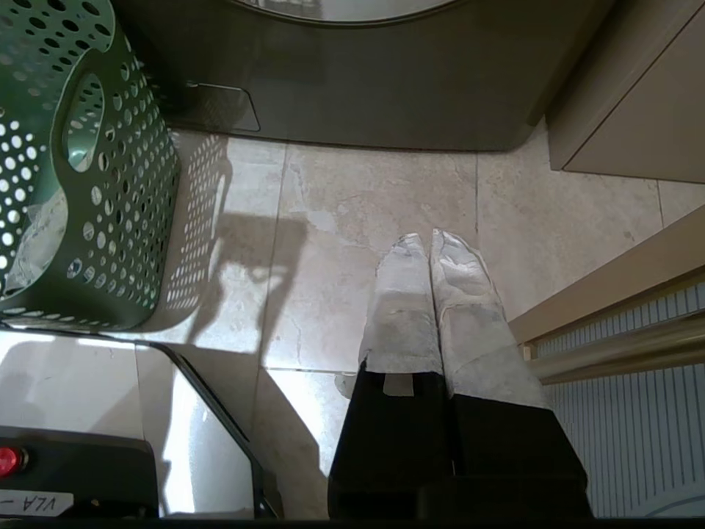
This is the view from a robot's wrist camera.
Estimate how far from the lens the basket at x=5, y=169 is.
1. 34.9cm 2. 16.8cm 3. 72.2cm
3
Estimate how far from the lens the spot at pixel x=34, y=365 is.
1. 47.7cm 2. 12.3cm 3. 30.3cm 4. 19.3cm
1
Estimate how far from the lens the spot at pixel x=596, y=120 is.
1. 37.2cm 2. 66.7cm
2
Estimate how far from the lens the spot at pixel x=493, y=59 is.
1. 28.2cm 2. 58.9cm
2
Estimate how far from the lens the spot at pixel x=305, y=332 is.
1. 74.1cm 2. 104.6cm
1
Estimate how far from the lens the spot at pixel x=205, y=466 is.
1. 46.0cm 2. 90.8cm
1
